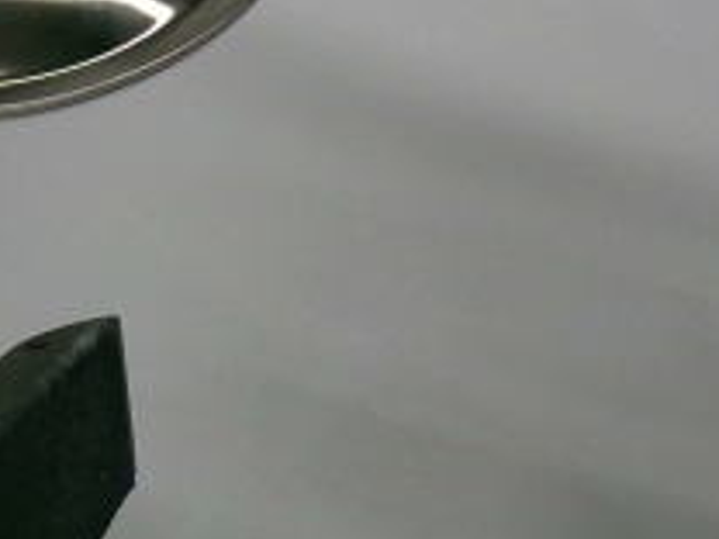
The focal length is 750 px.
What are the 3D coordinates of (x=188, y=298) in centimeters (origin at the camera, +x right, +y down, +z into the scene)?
(-3.2, 0.6, 14.3)

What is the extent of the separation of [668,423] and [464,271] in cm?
4.5

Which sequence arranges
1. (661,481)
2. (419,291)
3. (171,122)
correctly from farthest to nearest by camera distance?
1. (171,122)
2. (419,291)
3. (661,481)

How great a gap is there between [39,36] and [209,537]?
0.416 feet

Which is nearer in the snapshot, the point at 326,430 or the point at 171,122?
the point at 326,430

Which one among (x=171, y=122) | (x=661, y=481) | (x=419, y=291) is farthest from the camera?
(x=171, y=122)

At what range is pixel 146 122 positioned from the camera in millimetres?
169

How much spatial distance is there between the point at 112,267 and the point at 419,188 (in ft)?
0.207

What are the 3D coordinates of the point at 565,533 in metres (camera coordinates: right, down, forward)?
(0.032, 0.042, 0.115)

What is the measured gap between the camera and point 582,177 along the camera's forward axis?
154 millimetres

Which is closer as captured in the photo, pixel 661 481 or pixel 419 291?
pixel 661 481

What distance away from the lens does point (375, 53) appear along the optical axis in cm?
17.7

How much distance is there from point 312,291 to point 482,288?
0.104ft

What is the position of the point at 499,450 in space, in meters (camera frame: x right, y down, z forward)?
(0.023, 0.030, 0.123)

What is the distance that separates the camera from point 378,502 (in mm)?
119

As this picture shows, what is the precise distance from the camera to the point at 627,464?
12.0cm

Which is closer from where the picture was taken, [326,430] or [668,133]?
[326,430]

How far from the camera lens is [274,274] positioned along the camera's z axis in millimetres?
145

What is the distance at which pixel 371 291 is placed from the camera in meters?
0.141

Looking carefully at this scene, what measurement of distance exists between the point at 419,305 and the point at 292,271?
0.084 ft

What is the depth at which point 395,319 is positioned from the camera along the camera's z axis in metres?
0.138

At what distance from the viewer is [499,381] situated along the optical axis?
0.130m

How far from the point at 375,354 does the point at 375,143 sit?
5.0 cm
